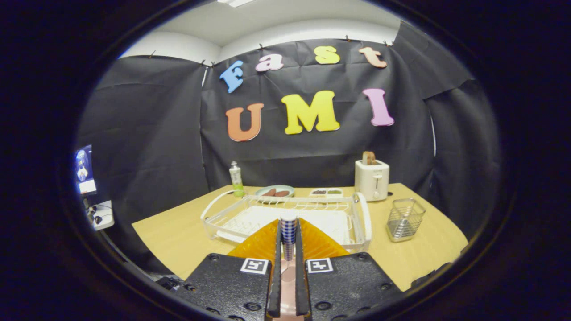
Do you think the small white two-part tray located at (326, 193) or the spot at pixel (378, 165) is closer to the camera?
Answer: The spot at pixel (378, 165) is closer to the camera.
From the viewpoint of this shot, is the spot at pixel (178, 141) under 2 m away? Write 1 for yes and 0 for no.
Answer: 1
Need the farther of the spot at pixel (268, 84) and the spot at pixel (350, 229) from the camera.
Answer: The spot at pixel (268, 84) is further away.
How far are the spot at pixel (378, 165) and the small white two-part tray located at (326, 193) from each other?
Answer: I'd say 0.292 m.
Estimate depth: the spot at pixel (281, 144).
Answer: Roughly 0.913 m from the viewpoint.
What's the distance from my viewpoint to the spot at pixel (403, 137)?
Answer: About 0.704 m from the camera.
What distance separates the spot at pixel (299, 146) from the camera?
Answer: Estimated at 0.888 m.
